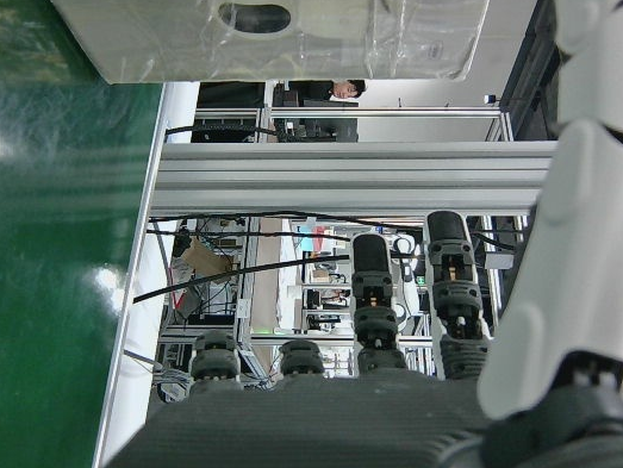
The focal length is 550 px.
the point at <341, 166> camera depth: 46cm
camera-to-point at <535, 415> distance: 7cm
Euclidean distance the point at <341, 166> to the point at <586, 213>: 40cm
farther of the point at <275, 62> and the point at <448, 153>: the point at <448, 153>
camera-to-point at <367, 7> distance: 20cm
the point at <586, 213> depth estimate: 7cm
